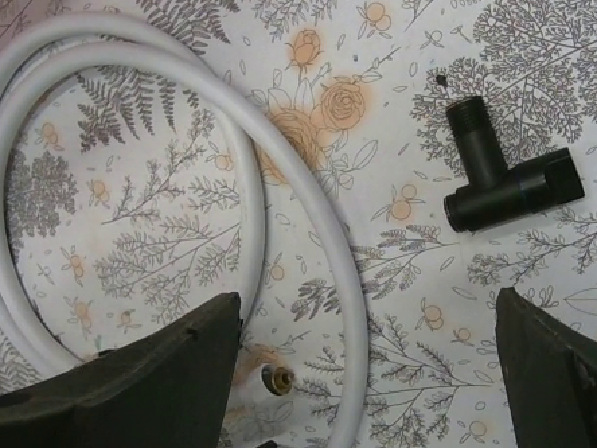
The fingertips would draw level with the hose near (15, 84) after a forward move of 0.25 meters.
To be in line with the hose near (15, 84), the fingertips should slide 0.26 meters left.
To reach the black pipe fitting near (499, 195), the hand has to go right.
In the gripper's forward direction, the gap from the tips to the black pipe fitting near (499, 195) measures 0.09 meters.
